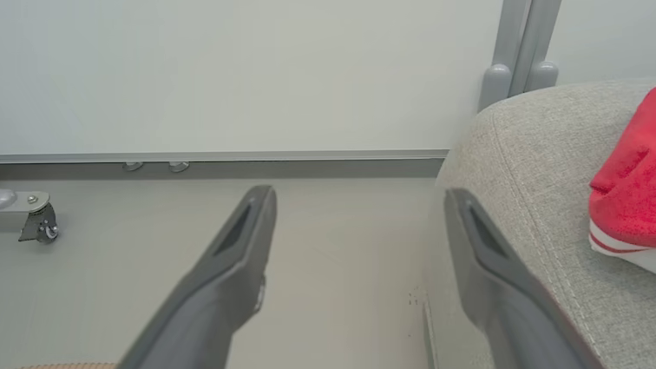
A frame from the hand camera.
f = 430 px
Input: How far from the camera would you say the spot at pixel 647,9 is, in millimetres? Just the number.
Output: 542
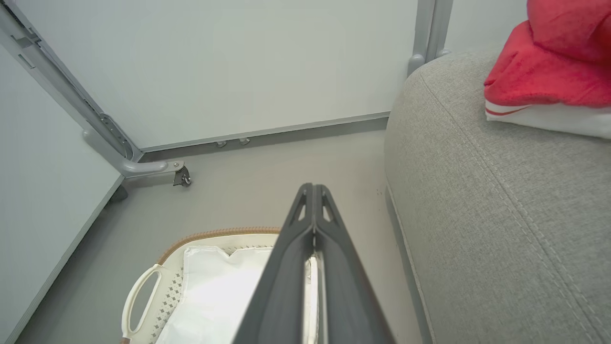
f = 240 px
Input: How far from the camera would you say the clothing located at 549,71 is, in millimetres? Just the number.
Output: 171
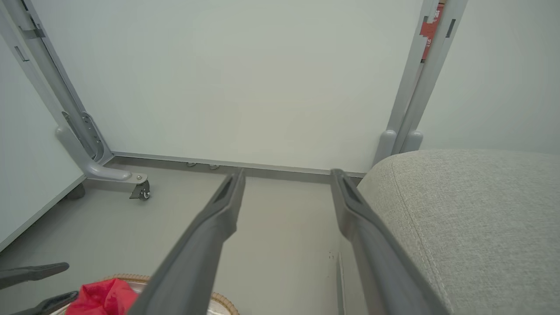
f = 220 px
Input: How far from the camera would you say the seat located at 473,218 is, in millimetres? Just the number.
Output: 209
